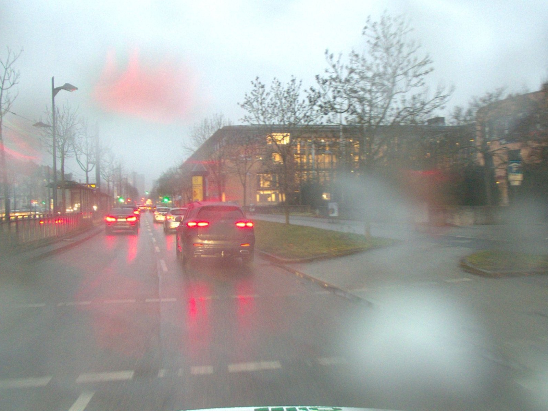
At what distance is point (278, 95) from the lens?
31906 millimetres

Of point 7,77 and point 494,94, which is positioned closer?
point 7,77

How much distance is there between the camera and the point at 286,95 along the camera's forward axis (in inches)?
1269

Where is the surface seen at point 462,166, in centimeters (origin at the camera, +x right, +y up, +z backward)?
(1061, 211, -3125)

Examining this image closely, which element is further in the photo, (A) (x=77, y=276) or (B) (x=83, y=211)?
(B) (x=83, y=211)

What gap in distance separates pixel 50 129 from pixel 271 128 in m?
12.5

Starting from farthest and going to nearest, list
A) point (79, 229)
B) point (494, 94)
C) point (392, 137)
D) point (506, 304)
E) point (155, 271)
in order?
point (494, 94) > point (79, 229) > point (392, 137) > point (155, 271) > point (506, 304)

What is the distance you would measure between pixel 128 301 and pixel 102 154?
33.4 meters

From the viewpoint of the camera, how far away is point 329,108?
21717mm

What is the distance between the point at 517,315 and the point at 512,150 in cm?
2281

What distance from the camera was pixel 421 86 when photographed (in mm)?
20325

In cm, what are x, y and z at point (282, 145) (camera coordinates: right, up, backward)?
(49, 329, -3202)

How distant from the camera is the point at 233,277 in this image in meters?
13.3

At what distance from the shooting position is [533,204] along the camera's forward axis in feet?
90.7

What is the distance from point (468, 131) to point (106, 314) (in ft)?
97.0

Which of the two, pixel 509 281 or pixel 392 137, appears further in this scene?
pixel 392 137

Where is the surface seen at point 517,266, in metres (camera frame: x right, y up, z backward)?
(5.01, -1.20, -11.45)

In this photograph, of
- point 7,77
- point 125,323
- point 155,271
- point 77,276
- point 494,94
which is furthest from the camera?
point 494,94

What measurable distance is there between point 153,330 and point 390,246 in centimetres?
1256

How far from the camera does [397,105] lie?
22.1 m

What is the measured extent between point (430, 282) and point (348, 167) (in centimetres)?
3817

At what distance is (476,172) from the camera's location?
3376 cm

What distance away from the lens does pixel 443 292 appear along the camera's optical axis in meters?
9.49
